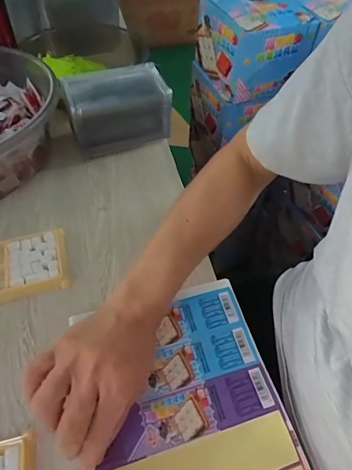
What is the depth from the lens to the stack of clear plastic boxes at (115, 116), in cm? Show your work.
Opposite edges: (67, 115), (172, 93)
True span across the line of sight: about 15.9 cm
Span in the image = sqrt((172 - 67)^2 + (115 - 93)^2) = 107 px
Focal length: about 360 px
Distance from the camera = focal length * true span / span in the image = 360 * 15.9 / 107 = 53.5 cm
